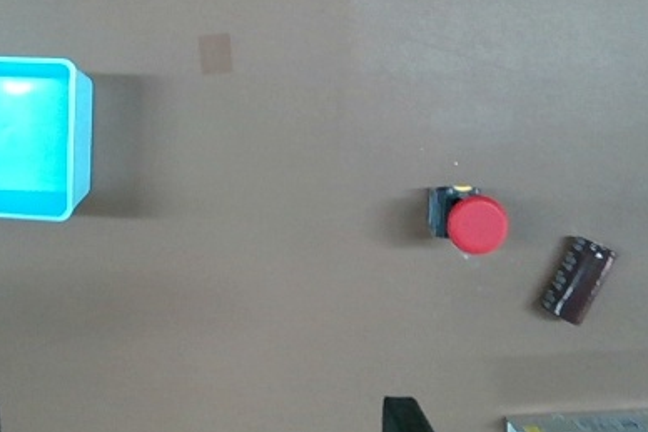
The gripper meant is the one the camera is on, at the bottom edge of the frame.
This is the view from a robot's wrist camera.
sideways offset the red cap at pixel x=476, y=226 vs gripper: Right 165 millimeters
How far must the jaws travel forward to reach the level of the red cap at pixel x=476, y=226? 252 millimeters
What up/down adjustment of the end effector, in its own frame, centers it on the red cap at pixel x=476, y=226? Up 5 millimeters
